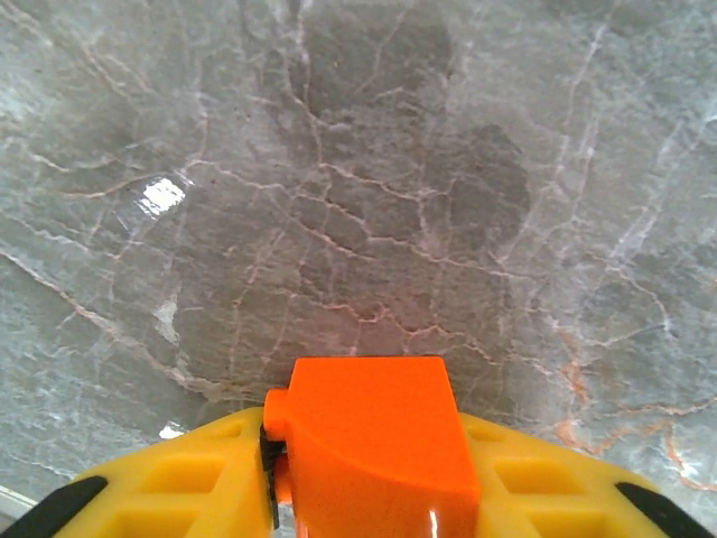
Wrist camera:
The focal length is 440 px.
the surface at <671, 488> depth value (m): 0.100
viewer distance to the surface at <473, 268> (m): 0.080
distance camera to the surface at <704, 186> (m): 0.074
the surface at <211, 323> z-depth (m): 0.084
the surface at <94, 228> distance from lens (m): 0.077
depth of the surface at <463, 416> (m): 0.086
